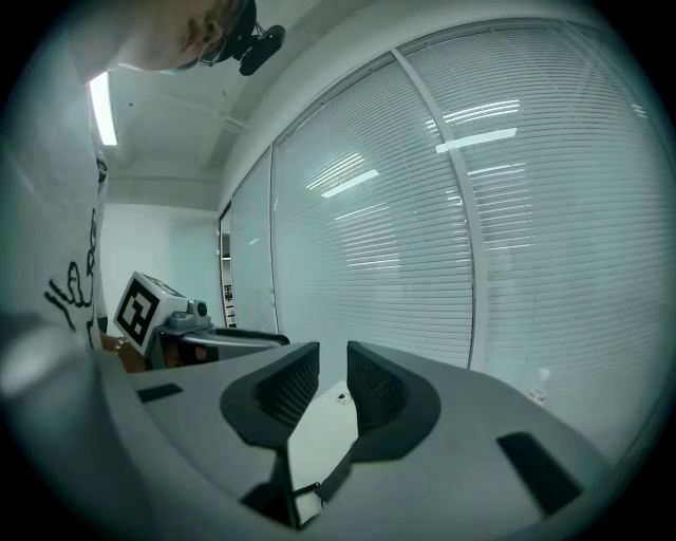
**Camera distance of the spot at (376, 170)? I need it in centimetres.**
approx. 57.4 cm

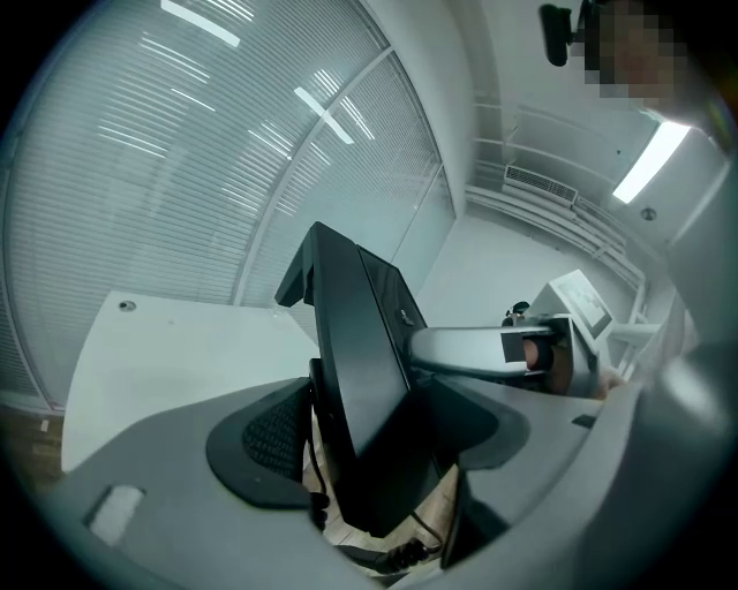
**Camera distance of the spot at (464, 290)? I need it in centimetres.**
approx. 227.1 cm

